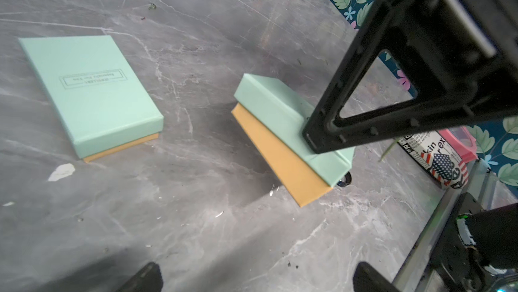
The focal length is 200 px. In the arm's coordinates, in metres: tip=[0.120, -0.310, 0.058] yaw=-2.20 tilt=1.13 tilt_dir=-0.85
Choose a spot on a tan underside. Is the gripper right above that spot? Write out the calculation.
Tan underside: pixel (282, 161)
Going straight down, the gripper lands at: (229, 283)
Offset right in the picture ≈ 0.012 m
Offset up in the picture ≈ 0.058 m
Picture right, in the arm's axes = (cos(yaw), sin(yaw)) = (cos(-2.20), sin(-2.20)) = (-0.589, -0.808)
Picture up, in the arm's axes = (-sin(yaw), cos(yaw)) = (0.808, -0.589)
Move = offset right × picture right + offset up × picture up = 0.012 × (-0.589, -0.808) + 0.058 × (0.808, -0.589) = (0.040, -0.044) m
Goal = tip + move = (0.120, -0.310) + (0.040, -0.044) = (0.160, -0.354) m
Distance to move = √(0.040² + (-0.044)²) = 0.059 m
Lined up (within 0.02 m)? 0.059 ≥ 0.02, so no
